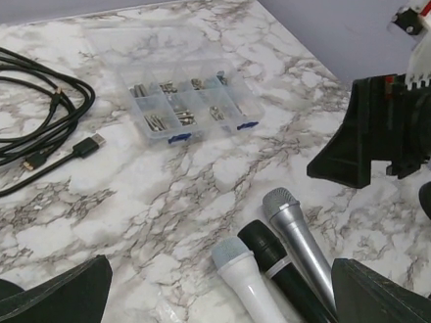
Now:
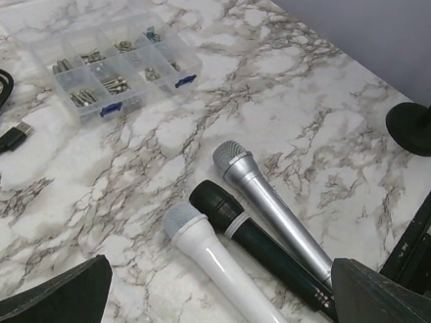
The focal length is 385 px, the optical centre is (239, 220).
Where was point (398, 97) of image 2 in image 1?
[429, 175]
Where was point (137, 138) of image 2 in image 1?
[195, 168]
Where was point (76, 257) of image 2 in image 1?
[127, 269]
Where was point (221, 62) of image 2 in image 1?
[278, 114]
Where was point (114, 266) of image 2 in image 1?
[159, 283]
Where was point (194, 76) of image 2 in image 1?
[256, 123]
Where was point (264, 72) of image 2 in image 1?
[314, 131]
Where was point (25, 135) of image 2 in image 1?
[98, 146]
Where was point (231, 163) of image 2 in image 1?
[281, 209]
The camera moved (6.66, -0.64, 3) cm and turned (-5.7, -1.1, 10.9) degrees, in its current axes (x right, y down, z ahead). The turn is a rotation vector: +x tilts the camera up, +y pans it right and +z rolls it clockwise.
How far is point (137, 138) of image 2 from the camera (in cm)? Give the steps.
Same point in image 1: (195, 168)
Lens distortion: small
With the camera's turn undone = (195, 168) rotated by (5.7, 1.1, -10.9) degrees = (189, 138)
Disparity in x = 189 - 137 = 52 px
Pixels from centre = 189 - 239 = -50 px
Depth = (focal length · move right - pixels from centre · move ahead) / disparity = (385 · 6.66 - (-50) · 3) / 52 = (2564.1 - (-150)) / 52 = 2714.1 / 52 = 52.2 cm
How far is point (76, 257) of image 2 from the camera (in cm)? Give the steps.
Same point in image 1: (127, 269)
Lens distortion: small
With the camera's turn undone = (127, 269) rotated by (5.7, 1.1, -10.9) degrees = (144, 250)
Disparity in x = 144 - 76 = 68 px
Pixels from centre = 144 - 239 = -95 px
Depth = (focal length · move right - pixels from centre · move ahead) / disparity = (385 · 6.66 - (-95) · 3) / 68 = (2564.1 - (-285)) / 68 = 2849.1 / 68 = 41.9 cm
